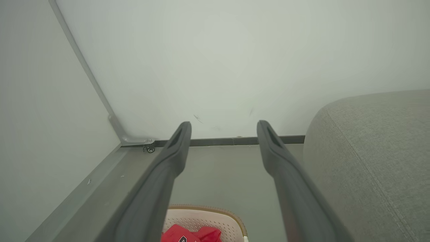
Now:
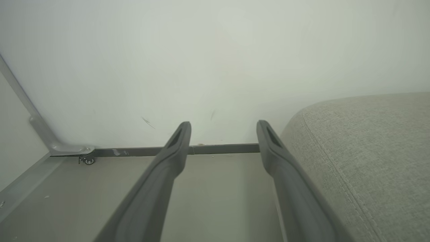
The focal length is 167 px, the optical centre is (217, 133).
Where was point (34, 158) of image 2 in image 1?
[111, 147]
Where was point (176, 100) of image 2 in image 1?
[222, 100]
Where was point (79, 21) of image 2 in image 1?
[153, 44]
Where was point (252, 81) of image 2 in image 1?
[286, 82]
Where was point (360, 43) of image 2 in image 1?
[380, 48]
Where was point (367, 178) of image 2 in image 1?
[364, 142]
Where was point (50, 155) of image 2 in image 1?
[121, 145]
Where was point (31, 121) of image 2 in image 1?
[109, 119]
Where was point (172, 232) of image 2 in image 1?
[222, 201]
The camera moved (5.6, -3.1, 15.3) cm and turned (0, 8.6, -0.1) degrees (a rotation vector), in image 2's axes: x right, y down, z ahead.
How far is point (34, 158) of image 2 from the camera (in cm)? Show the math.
Match in image 1: (111, 147)
Lens distortion: too large to triangulate
Depth by eye ≈ 67.5 cm
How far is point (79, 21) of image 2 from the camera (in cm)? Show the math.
Match in image 1: (153, 44)
Lens distortion: too large to triangulate
Depth by eye ≈ 48.5 cm
